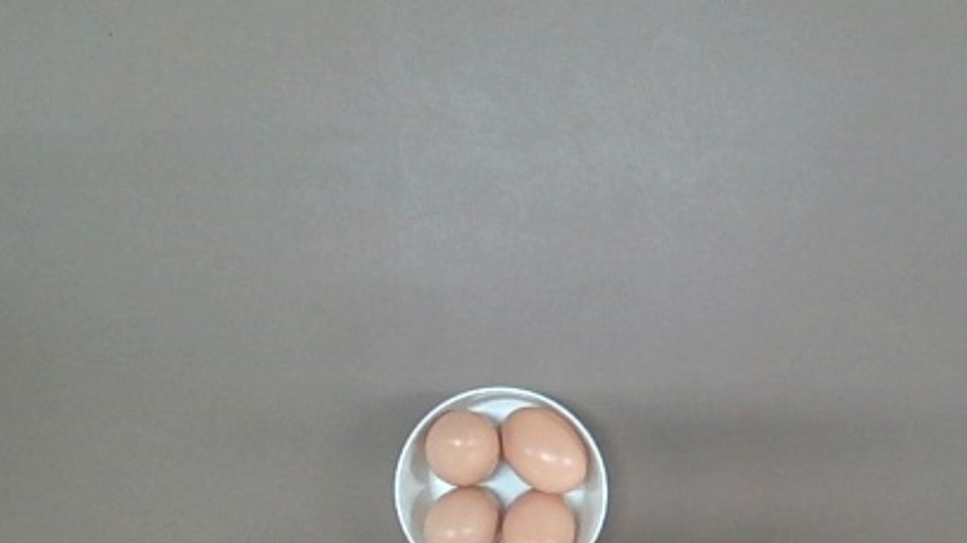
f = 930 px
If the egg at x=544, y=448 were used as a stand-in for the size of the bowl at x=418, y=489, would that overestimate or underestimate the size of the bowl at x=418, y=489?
underestimate

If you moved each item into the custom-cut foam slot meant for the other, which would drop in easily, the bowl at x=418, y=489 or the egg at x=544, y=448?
the egg

